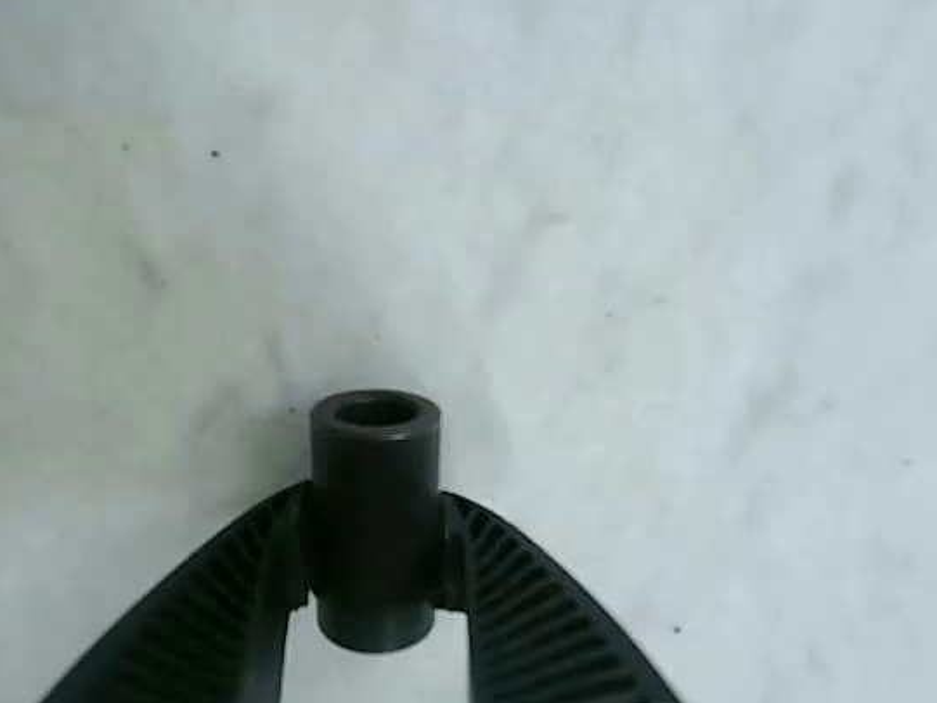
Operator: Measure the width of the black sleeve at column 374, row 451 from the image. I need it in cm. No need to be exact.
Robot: about 2 cm
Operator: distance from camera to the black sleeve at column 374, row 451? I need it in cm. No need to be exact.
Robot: about 12 cm
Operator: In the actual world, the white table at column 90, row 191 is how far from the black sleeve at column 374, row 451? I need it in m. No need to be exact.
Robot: about 0.06 m
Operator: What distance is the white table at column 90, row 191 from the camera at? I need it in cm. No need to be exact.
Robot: about 13 cm
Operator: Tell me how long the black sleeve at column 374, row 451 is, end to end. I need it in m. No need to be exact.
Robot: about 0.04 m
